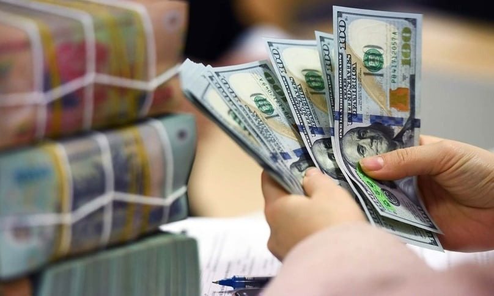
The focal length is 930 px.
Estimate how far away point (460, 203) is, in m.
0.690
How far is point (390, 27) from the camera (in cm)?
67.7
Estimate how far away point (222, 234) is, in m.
0.778
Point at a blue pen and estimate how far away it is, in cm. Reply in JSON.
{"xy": [244, 282], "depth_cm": 65.0}
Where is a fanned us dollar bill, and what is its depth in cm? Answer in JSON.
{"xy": [379, 103], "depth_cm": 67.4}
